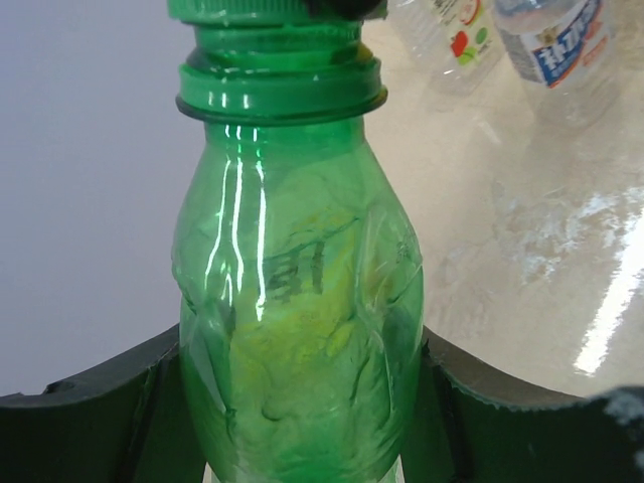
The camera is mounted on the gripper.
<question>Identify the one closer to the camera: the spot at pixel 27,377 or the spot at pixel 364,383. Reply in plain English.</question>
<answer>Closer: the spot at pixel 364,383</answer>
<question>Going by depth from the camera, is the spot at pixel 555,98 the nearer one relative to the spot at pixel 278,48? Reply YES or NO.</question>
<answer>NO.</answer>
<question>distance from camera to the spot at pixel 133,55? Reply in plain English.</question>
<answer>It's 493 mm away.</answer>
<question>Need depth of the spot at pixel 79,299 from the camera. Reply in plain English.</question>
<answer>About 531 mm from the camera.</answer>
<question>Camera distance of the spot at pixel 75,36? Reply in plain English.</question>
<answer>Maybe 452 mm.</answer>
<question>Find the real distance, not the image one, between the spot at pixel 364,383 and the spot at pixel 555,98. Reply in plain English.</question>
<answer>Estimated: 372 mm.</answer>
